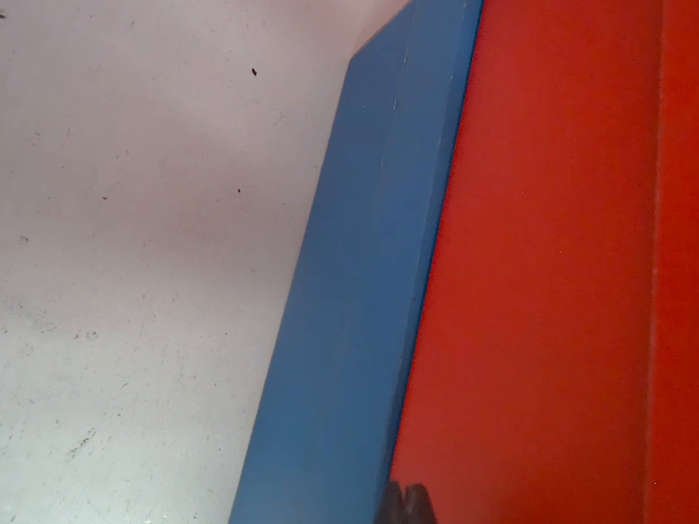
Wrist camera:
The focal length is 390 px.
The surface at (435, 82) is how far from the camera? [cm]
around 18 cm
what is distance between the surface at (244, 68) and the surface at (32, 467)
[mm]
around 213 mm
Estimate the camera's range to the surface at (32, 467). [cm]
around 18 cm
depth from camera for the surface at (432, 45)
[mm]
around 193 mm
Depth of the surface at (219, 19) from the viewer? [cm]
around 25 cm
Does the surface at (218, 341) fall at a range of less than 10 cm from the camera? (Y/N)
N
